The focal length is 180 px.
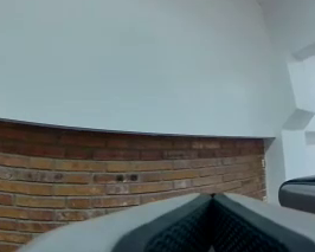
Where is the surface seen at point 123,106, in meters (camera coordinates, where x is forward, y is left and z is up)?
(0.859, 0.159, 0.092)

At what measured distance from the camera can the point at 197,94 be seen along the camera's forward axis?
3.293 feet

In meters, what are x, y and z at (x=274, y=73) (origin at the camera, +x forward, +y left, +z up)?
(1.200, -0.931, 0.427)

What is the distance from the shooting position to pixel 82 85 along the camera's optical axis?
31.75 inches

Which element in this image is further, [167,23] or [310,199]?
[167,23]

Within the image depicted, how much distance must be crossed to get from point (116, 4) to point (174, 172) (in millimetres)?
1001

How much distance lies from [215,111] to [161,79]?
37.3 cm

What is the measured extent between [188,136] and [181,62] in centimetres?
44.4

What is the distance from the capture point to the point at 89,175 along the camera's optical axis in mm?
883

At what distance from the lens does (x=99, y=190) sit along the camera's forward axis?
0.888 metres

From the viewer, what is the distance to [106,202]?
889mm

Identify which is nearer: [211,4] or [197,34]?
[197,34]

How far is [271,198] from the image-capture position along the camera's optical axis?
1197 millimetres

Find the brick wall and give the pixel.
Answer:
(13,164)

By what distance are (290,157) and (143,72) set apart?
1249 millimetres

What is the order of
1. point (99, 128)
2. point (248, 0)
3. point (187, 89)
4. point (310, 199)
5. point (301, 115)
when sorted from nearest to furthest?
point (310, 199) → point (99, 128) → point (187, 89) → point (301, 115) → point (248, 0)

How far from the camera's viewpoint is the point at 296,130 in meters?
1.226

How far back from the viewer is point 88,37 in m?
0.832
